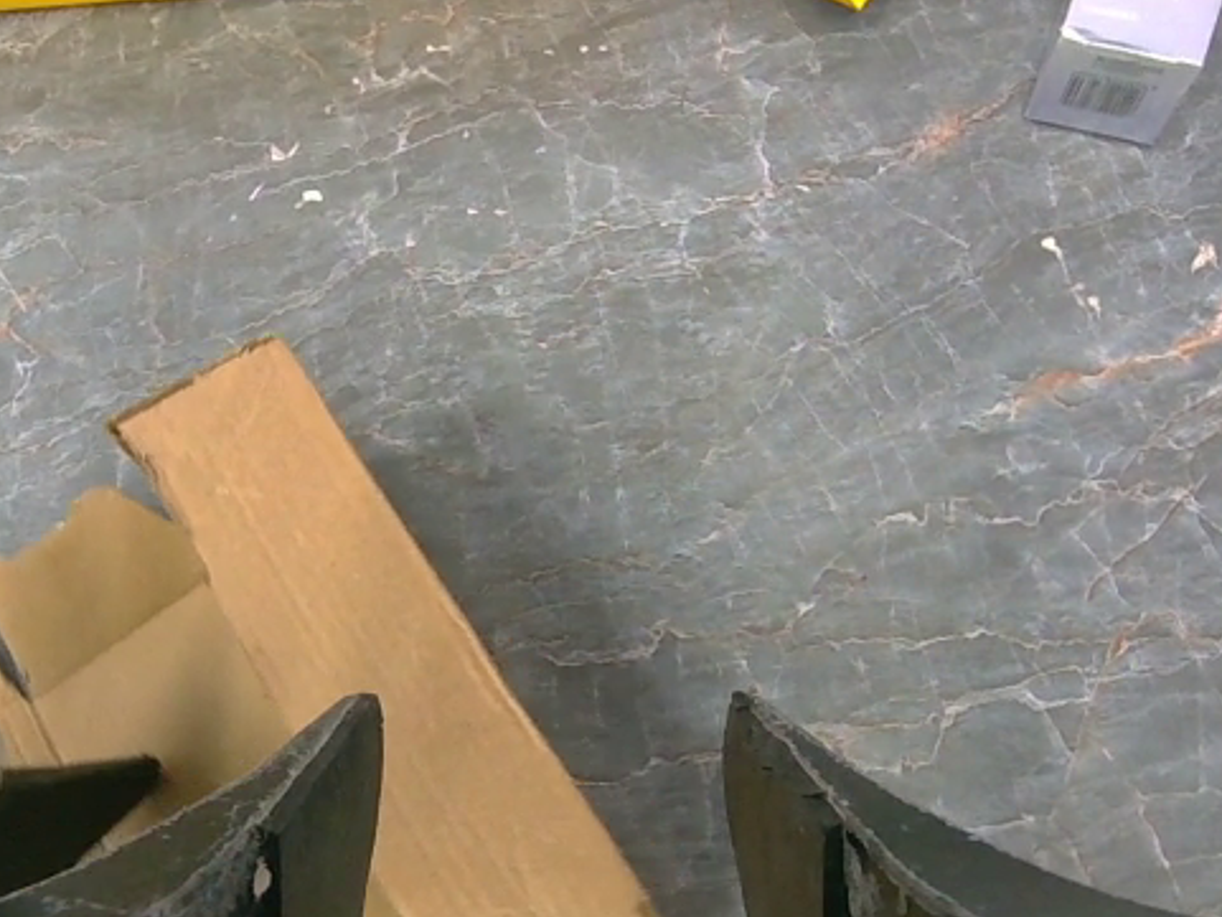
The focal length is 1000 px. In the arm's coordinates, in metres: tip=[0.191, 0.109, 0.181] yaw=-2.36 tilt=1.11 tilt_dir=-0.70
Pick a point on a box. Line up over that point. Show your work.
Box: at (1131, 54)
Where the gripper would land: (644, 779)
Offset right in the image ≈ 0.160 m
Offset up in the image ≈ 0.216 m
Image right, in the arm's axes = (cos(yaw), sin(yaw)) = (cos(-2.36), sin(-2.36)) = (-0.710, -0.704)
Image up, in the arm's axes = (-sin(yaw), cos(yaw)) = (0.704, -0.710)
Move = offset right × image right + offset up × image up = 0.160 × (-0.710, -0.704) + 0.216 × (0.704, -0.710) = (0.038, -0.266) m
New position = tip + move = (0.191, 0.109) + (0.038, -0.266) = (0.229, -0.157) m
Length of the move = √(0.038² + (-0.266)²) = 0.269 m
Lined up before the move (within 0.02 m)? 0.269 ≥ 0.02, so no
